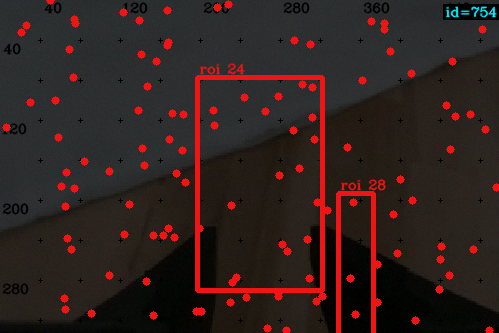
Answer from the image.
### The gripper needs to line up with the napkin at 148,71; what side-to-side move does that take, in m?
Left by 0.052 metres.

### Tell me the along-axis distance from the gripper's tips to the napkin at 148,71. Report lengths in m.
0.100 metres.

